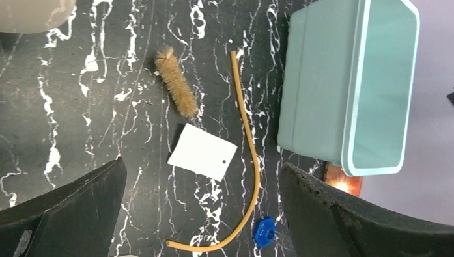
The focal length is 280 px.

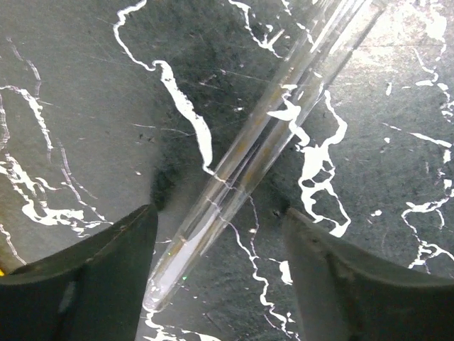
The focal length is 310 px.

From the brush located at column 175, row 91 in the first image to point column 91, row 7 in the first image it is 13 cm.
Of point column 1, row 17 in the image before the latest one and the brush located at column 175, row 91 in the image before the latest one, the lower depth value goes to point column 1, row 17 in the image before the latest one.
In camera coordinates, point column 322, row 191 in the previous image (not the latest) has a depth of 10 cm.
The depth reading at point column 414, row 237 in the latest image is 16 cm.
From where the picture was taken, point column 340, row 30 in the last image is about 11 cm away.
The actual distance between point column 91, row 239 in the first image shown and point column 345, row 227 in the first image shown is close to 9 cm.
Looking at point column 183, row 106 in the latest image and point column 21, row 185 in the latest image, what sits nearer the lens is point column 183, row 106 in the latest image.
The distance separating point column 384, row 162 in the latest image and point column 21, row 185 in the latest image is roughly 17 cm.
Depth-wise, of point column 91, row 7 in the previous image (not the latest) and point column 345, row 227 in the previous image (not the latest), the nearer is point column 345, row 227 in the previous image (not the latest).
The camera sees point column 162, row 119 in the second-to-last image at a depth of 36 cm.
